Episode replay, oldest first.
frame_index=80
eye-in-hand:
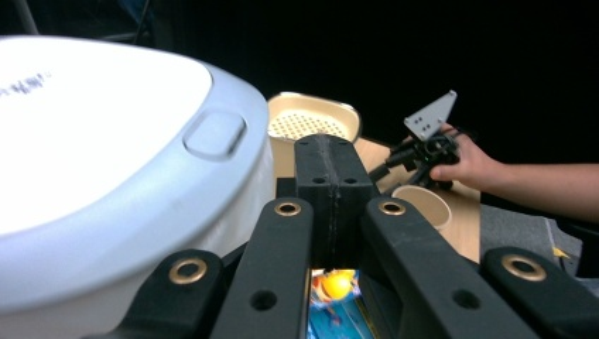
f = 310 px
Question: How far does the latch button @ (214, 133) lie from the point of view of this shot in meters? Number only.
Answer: 0.143

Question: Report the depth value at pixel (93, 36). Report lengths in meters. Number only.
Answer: 1.683

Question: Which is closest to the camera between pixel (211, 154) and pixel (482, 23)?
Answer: pixel (211, 154)

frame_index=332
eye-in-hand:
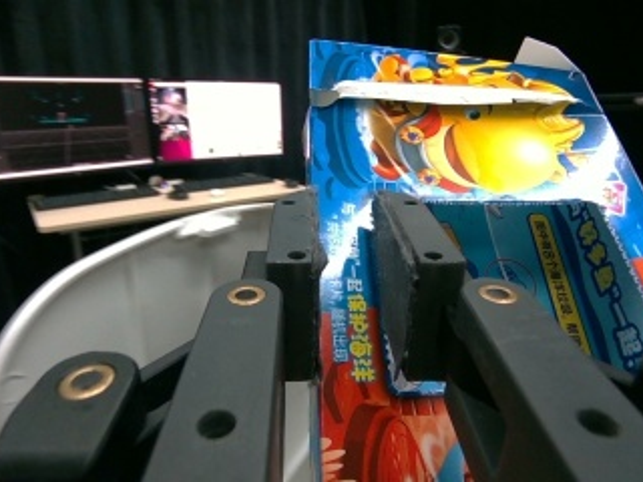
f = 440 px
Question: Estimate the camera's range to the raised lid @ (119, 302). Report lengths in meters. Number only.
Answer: 0.140

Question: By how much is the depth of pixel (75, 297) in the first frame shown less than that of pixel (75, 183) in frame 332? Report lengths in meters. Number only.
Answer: 1.621

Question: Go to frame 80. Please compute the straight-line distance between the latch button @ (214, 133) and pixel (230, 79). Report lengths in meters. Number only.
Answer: 0.064

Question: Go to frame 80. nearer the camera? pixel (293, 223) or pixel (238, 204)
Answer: pixel (293, 223)

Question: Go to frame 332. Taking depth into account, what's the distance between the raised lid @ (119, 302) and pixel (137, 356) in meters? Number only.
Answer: 0.023

